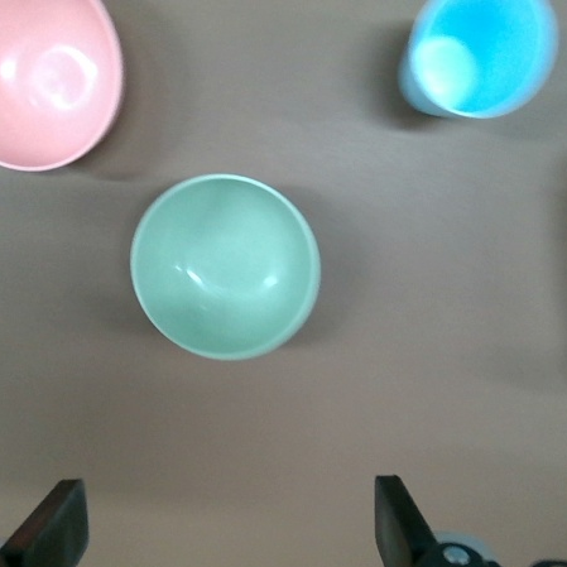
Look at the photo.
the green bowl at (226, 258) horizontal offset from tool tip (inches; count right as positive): -0.7
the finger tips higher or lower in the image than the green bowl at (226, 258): lower
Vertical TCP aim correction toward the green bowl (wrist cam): up
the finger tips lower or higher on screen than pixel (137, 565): higher
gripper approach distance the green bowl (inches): 9.8
